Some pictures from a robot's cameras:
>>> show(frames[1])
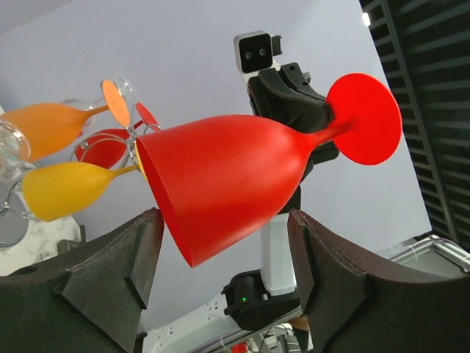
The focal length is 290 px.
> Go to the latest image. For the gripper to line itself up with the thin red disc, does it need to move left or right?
right
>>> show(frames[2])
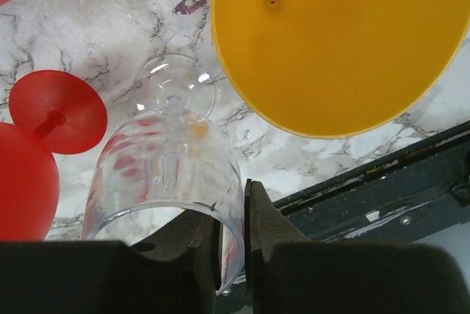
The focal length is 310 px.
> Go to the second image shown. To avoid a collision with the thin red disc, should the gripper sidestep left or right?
right
